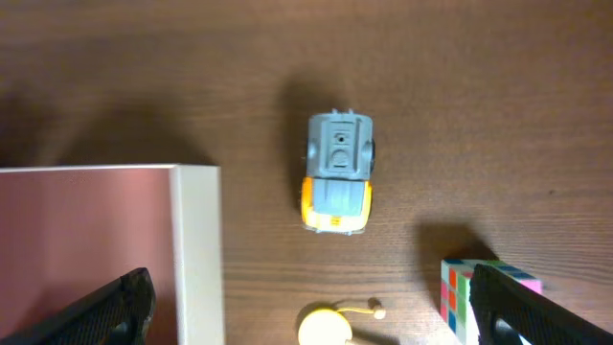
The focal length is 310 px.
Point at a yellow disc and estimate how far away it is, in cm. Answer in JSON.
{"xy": [324, 330], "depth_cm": 30.2}
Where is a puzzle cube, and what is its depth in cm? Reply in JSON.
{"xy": [456, 268], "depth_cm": 26.4}
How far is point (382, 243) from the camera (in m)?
0.298
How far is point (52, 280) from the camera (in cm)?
30.7
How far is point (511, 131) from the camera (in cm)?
28.9
